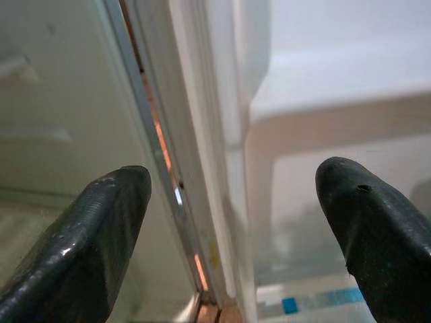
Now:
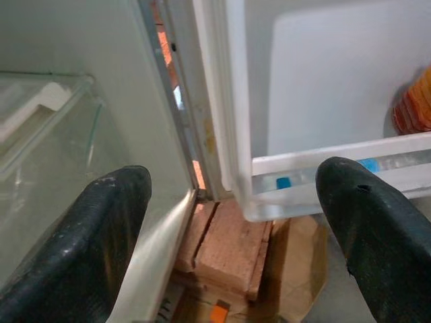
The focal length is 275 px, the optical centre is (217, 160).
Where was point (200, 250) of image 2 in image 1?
out of view
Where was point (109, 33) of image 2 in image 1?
hidden
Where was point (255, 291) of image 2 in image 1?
out of view
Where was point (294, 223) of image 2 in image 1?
out of view
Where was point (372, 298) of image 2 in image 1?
on the gripper
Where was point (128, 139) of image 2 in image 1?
[137, 251]
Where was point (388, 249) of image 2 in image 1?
on the gripper
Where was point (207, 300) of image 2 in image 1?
out of view
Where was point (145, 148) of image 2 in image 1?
[152, 259]
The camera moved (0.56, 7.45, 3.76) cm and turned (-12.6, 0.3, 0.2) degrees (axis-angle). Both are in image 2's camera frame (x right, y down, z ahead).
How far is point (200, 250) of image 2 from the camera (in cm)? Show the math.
In image 1: out of view, so can't triangulate
Depth ≈ 46.5 cm
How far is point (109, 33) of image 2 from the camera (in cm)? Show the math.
In image 1: hidden, so can't triangulate
Depth ≈ 27.5 cm
